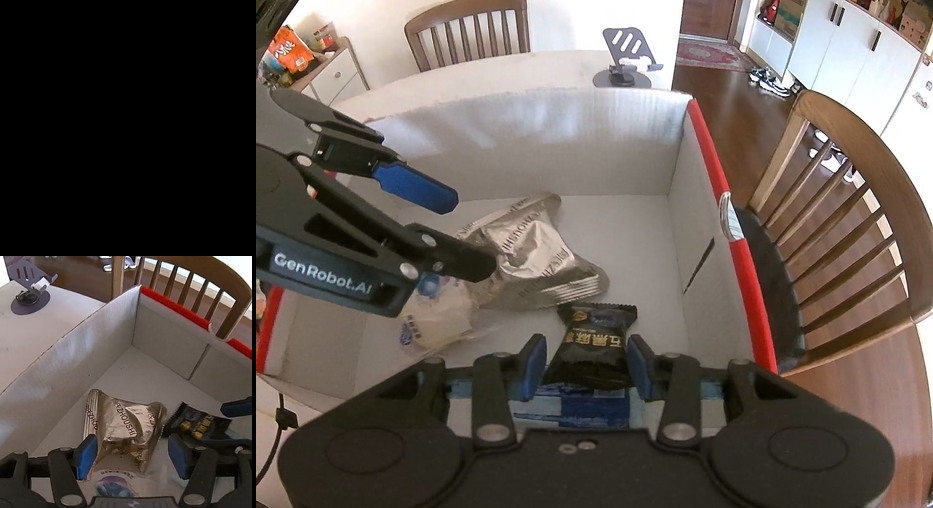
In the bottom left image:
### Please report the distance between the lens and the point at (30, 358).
292 millimeters

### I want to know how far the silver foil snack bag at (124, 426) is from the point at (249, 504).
160 millimeters

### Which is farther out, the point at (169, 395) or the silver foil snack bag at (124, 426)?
The point at (169, 395)

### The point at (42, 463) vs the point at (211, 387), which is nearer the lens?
The point at (42, 463)

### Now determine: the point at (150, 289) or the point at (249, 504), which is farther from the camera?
The point at (150, 289)

